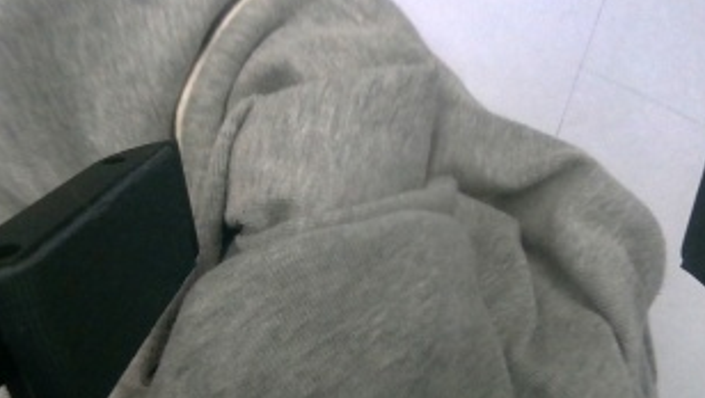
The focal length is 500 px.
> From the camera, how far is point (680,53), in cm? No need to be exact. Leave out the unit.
19
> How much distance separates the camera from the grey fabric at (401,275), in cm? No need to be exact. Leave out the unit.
9
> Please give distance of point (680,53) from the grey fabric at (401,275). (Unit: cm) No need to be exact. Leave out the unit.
18
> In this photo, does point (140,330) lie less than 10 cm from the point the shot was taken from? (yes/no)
Yes
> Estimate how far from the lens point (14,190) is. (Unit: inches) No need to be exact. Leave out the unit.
4
